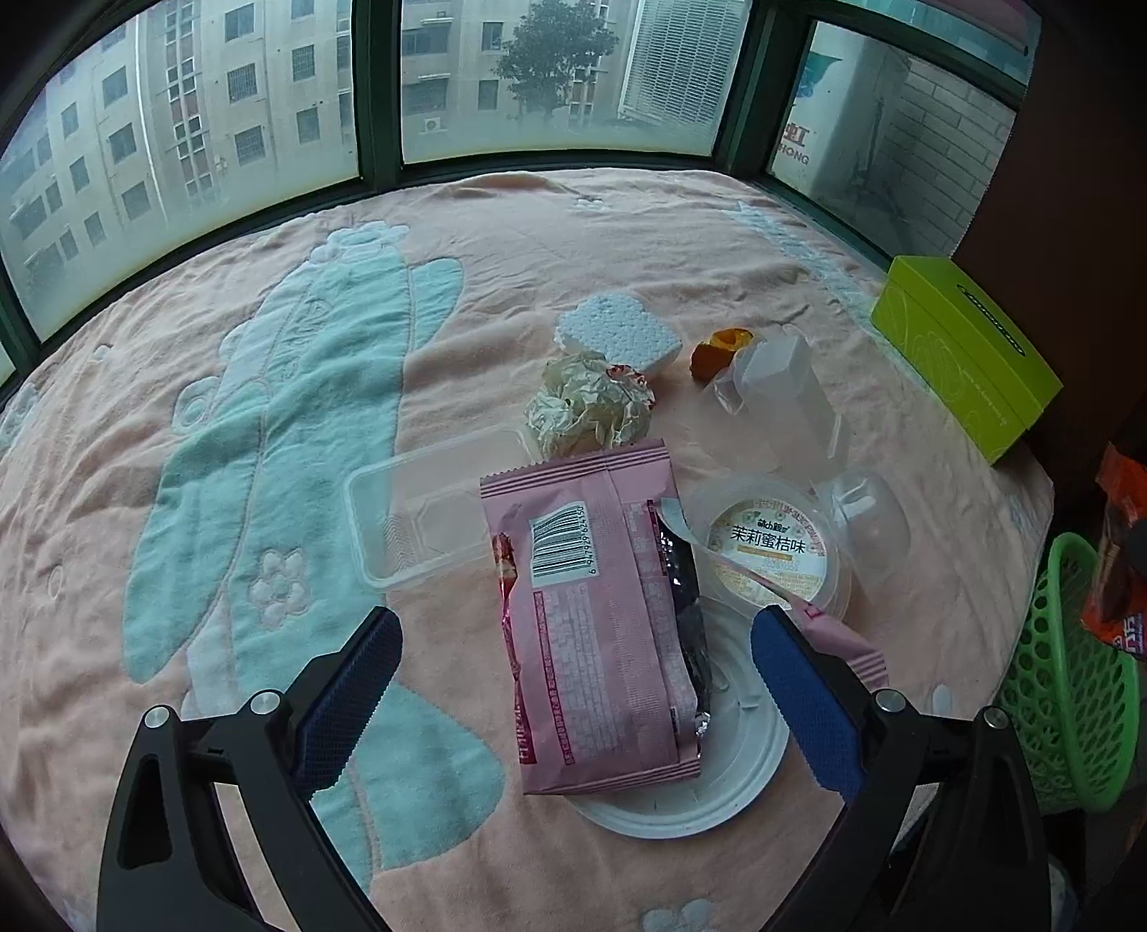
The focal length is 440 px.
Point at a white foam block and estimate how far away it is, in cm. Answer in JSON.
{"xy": [619, 333], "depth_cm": 24.8}
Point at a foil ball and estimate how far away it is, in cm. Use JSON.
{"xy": [588, 412], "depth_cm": 18.6}
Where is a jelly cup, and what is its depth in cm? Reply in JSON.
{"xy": [771, 548], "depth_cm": 17.8}
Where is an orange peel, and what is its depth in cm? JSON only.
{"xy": [720, 348], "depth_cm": 23.8}
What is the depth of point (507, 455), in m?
0.22
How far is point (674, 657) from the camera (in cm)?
12.7
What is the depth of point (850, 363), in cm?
31.3
